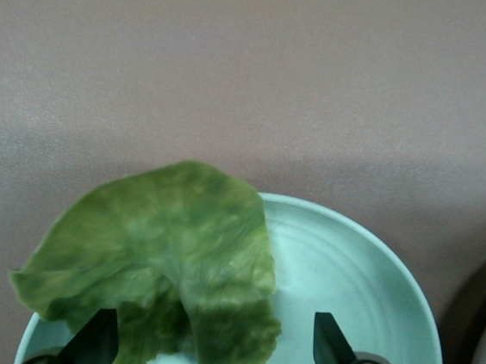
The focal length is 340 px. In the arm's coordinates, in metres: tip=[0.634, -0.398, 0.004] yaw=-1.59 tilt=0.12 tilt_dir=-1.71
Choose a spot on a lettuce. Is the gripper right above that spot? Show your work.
Lettuce: pixel (165, 266)
Spot straight below the gripper: (216, 327)
Error right in the image ~ -0.022 m
Error up in the image ~ 0.036 m
Image right, in the arm's axes = (cos(yaw), sin(yaw)) = (cos(-1.59), sin(-1.59)) = (-0.019, -1.000)
Image up, in the arm's axes = (-sin(yaw), cos(yaw)) = (1.000, -0.019)
Move = error right * image right + error up * image up = -0.022 * (-0.019, -1.000) + 0.036 * (1.000, -0.019) = (0.036, 0.021) m
New position = tip + move = (0.634, -0.398) + (0.036, 0.021) = (0.670, -0.377) m
Length of the move = sqrt(0.036**2 + 0.021**2) = 0.042 m
Lined up (within 0.02 m)? 0.042 >= 0.02, so no
